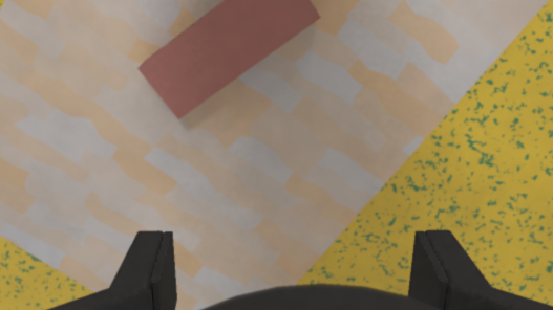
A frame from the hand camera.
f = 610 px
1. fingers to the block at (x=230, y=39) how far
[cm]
roughly 22.0cm
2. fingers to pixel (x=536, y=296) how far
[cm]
roughly 35.5cm
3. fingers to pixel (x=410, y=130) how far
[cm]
roughly 26.1cm
